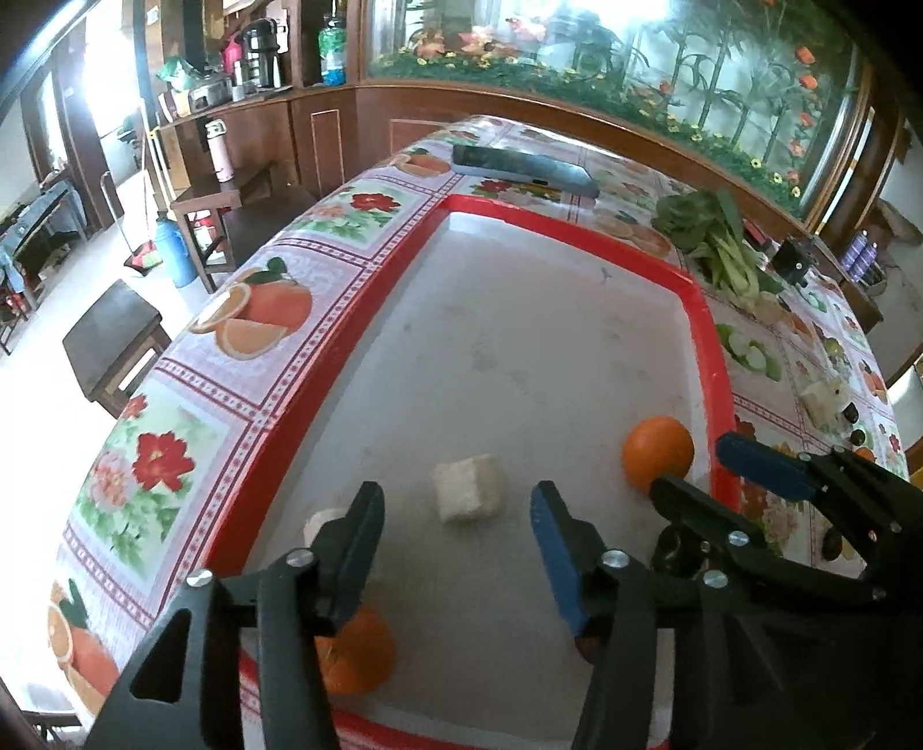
Can I get the width of the pale cube at (468, 487), in cm? A rough figure will do. 3 centimeters.
nearer the camera? the red-rimmed tray at (717, 375) or the phone at (518, 167) The red-rimmed tray.
camera to the orange at (657, 453) distance pls
Give it in cm. A rough figure will do. 14 centimeters.
